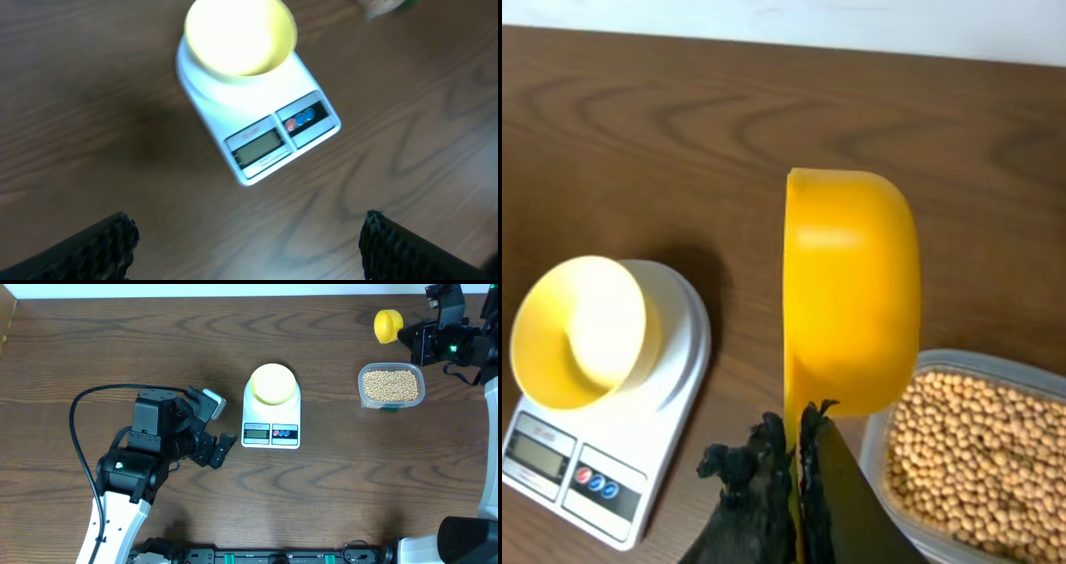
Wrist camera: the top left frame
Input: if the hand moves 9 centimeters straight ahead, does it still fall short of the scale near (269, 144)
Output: Yep.
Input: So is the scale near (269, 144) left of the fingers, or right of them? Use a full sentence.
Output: Relative to the end effector, the scale near (269, 144) falls on the right.
